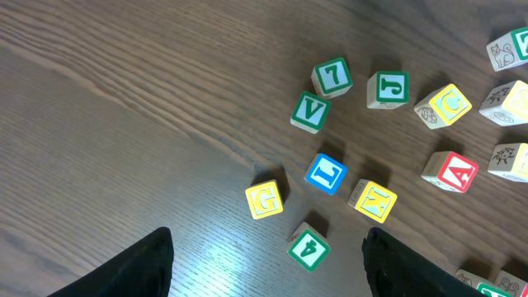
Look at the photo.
Which has less clearance from the photo's top edge, the yellow block near x=262, y=195 or the cube near x=331, y=74?
A. the yellow block
B. the cube
B. the cube
If a loop walks image rows from top to bottom, which of the cube near x=331, y=74 or the yellow block near x=262, y=195 does it hit last?
A. the cube
B. the yellow block
B. the yellow block
